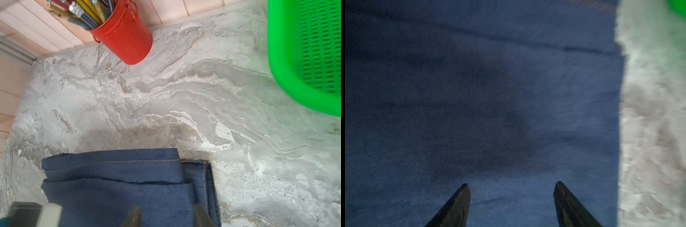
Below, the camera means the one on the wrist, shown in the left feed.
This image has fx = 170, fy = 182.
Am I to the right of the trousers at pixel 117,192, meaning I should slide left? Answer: yes
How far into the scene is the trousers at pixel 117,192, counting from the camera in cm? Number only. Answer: 27.8
